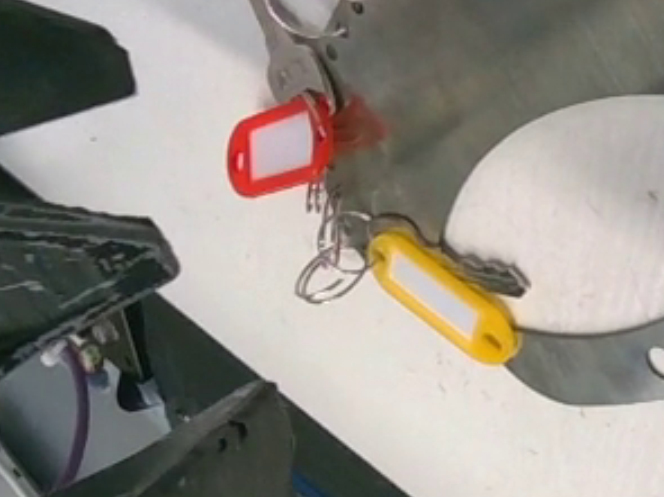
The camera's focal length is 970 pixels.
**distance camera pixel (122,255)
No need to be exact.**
178 mm

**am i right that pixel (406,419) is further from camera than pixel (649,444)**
yes

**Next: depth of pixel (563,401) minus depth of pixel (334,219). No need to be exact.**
-45 mm

